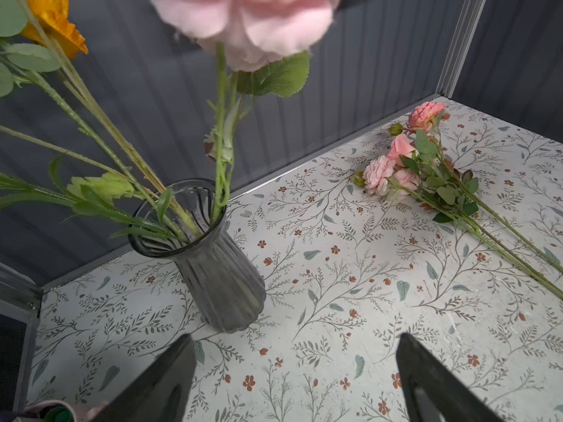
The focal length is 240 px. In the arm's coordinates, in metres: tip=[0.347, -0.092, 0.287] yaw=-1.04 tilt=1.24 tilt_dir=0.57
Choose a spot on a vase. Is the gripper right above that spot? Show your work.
Vase: at (241, 289)
Going straight down, the gripper lands at: (322, 417)
Offset right in the picture ≈ -0.087 m
Offset up in the picture ≈ 0.109 m
Picture right, in the arm's axes = (cos(yaw), sin(yaw)) = (cos(-1.04), sin(-1.04)) = (0.506, -0.862)
Picture up, in the arm's axes = (-sin(yaw), cos(yaw)) = (0.862, 0.506)
Move = offset right × picture right + offset up × picture up = -0.087 × (0.506, -0.862) + 0.109 × (0.862, 0.506) = (0.050, 0.130) m
Target = tip + move = (0.347, -0.092) + (0.050, 0.130) = (0.397, 0.038) m
Length of the move = √(0.050² + 0.130²) = 0.139 m
Lined up (within 0.02 m)? 0.139 ≥ 0.02, so no
